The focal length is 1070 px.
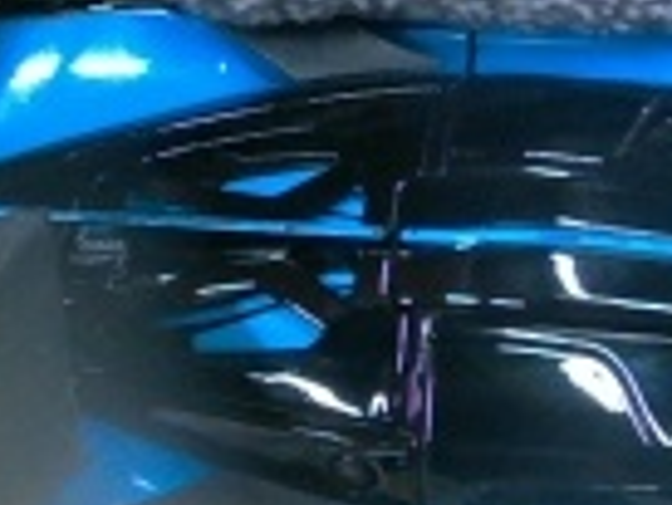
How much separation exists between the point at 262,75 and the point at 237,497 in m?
0.042

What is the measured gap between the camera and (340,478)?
93 millimetres

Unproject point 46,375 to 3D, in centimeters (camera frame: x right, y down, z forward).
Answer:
(-2.2, 0.9, 8.6)

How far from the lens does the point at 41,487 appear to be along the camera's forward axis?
0.085 metres

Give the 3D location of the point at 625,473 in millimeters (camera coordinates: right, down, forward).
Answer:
(25, 19, 89)

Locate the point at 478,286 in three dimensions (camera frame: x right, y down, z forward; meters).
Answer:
(0.012, 0.003, 0.091)

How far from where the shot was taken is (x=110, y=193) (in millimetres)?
107

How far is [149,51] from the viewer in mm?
113

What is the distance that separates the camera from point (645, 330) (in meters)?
0.088

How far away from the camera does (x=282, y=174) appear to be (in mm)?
103

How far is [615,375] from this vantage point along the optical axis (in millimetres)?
88

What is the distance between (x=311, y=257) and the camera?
97mm

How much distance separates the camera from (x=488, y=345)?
90 millimetres
